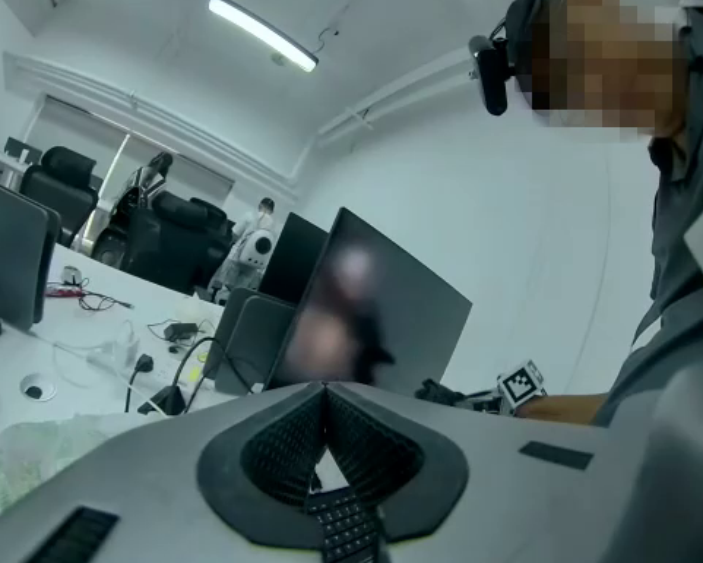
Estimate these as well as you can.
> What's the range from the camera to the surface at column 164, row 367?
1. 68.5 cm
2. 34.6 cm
2. 34.6 cm
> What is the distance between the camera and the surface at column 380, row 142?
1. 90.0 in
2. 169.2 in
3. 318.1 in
1. 90.0 in
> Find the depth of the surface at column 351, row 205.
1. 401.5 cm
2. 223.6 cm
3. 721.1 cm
2. 223.6 cm
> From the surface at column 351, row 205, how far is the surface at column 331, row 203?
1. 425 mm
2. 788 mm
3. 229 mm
1. 425 mm
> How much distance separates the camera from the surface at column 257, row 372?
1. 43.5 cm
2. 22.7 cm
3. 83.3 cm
1. 43.5 cm
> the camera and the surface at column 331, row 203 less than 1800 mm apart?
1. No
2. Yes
1. No
